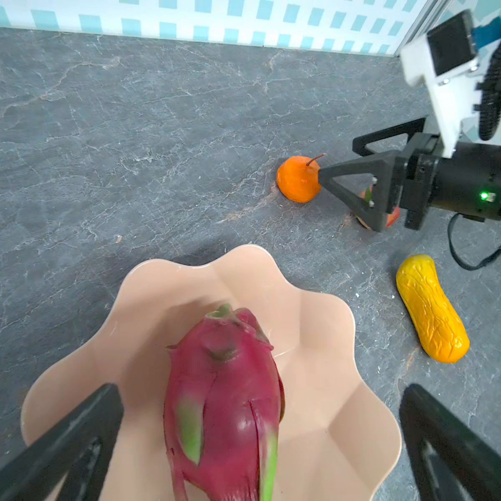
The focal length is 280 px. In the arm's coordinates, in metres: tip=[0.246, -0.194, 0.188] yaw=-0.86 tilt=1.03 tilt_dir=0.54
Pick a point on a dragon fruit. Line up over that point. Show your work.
Dragon fruit: at (224, 397)
Spot straight below the gripper: (214, 412)
Gap right in the picture: about 0.006 m
Gap up in the picture: about 0.008 m
Picture right, in the arm's axes = (cos(yaw), sin(yaw)) = (cos(-0.86), sin(-0.86)) = (0.652, -0.758)
Picture up, in the arm's axes = (-sin(yaw), cos(yaw)) = (0.758, 0.652)
Move = gap right * picture right + gap up * picture up = 0.006 * (0.652, -0.758) + 0.008 * (0.758, 0.652) = (0.010, 0.001) m
Target = tip + move = (0.246, -0.194) + (0.010, 0.001) = (0.256, -0.193) m
Distance to move = sqrt(0.010^2 + 0.001^2) = 0.010 m
Lined up to begin with (within 0.02 m)? 0.010 < 0.02, so yes
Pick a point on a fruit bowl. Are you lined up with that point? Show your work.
Fruit bowl: at (338, 428)
Spot straight below the gripper: (214, 412)
Gap right in the picture: about 0.114 m
Gap up in the picture: about -0.010 m
Picture right, in the arm's axes = (cos(yaw), sin(yaw)) = (cos(-0.86), sin(-0.86)) = (0.652, -0.758)
Picture up, in the arm's axes = (-sin(yaw), cos(yaw)) = (0.758, 0.652)
Move = gap right * picture right + gap up * picture up = 0.114 * (0.652, -0.758) + (-0.010) * (0.758, 0.652) = (0.067, -0.093) m
Target = tip + move = (0.246, -0.194) + (0.067, -0.093) = (0.313, -0.287) m
Distance to move = sqrt(0.067^2 + (-0.093)^2) = 0.115 m
Lined up (within 0.02 m)? 0.115 >= 0.02, so no
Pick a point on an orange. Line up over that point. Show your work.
Orange: at (297, 174)
Spot straight below the gripper: (214, 412)
Gap right in the picture: about 0.094 m
Gap up in the picture: about 0.246 m
Picture right, in the arm's axes = (cos(yaw), sin(yaw)) = (cos(-0.86), sin(-0.86)) = (0.652, -0.758)
Picture up, in the arm's axes = (-sin(yaw), cos(yaw)) = (0.758, 0.652)
Move = gap right * picture right + gap up * picture up = 0.094 * (0.652, -0.758) + 0.246 * (0.758, 0.652) = (0.248, 0.089) m
Target = tip + move = (0.246, -0.194) + (0.248, 0.089) = (0.494, -0.105) m
Distance to move = sqrt(0.248^2 + 0.089^2) = 0.263 m
Lined up to begin with (within 0.02 m)? 0.263 >= 0.02, so no
